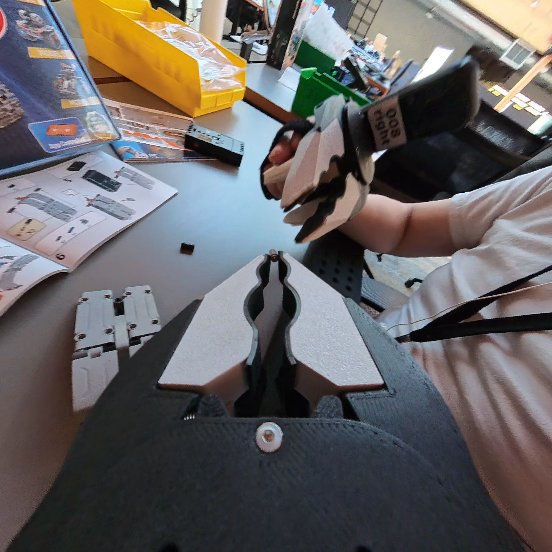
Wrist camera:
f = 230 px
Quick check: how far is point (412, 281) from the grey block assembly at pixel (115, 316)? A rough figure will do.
roughly 184 cm
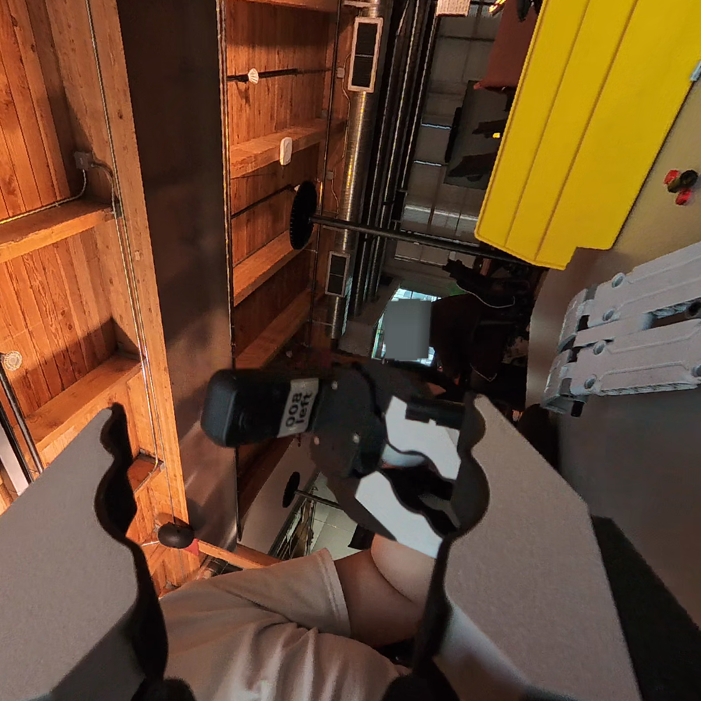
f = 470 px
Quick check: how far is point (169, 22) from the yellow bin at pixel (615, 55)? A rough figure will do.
roughly 304 cm
